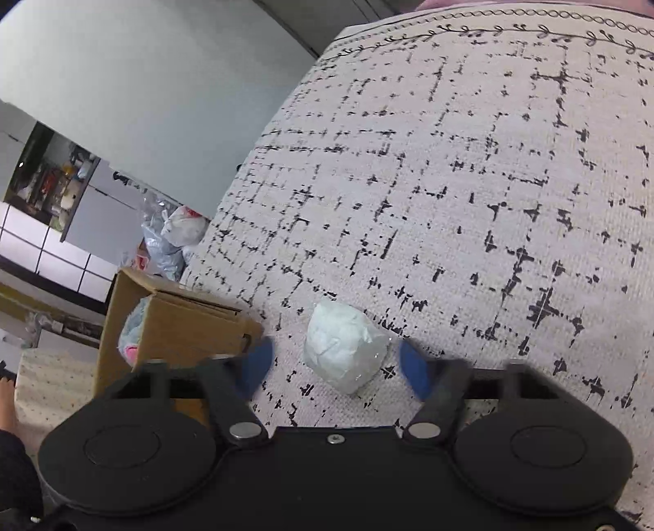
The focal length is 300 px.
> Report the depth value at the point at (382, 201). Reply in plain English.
The depth is 0.194m.
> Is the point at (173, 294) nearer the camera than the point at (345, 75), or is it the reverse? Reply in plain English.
Going with the point at (173, 294).
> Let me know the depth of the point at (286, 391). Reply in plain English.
That's 0.192m.
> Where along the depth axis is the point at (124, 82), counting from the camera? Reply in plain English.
Maybe 0.767m.
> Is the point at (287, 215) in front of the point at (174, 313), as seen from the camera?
No
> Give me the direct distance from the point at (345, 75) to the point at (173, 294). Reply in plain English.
Estimated: 0.266m.
